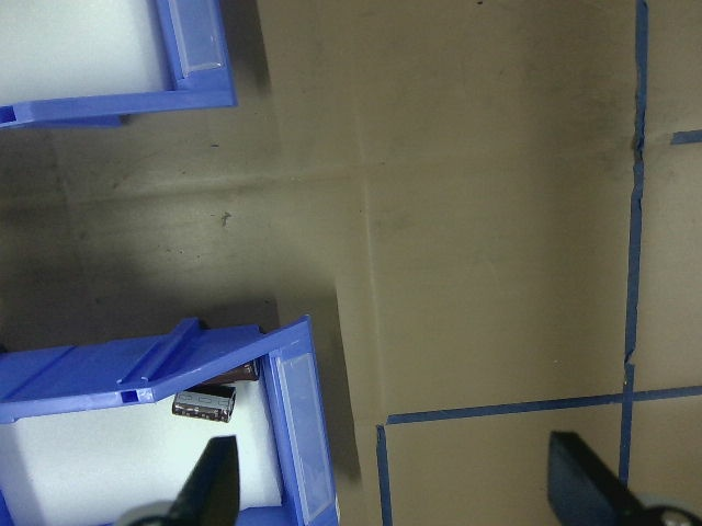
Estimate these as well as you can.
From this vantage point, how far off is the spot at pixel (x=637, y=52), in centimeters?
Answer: That's 41.0 centimeters.
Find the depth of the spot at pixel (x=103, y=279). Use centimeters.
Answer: Depth: 44.8 centimeters.
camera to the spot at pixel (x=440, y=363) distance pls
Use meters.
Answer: Close to 0.473 meters.
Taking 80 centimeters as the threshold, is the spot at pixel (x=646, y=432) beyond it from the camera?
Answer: no
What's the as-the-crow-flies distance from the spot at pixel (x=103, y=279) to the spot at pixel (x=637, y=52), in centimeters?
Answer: Straight line: 49.0 centimeters.
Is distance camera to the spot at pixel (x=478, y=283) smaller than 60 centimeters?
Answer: yes
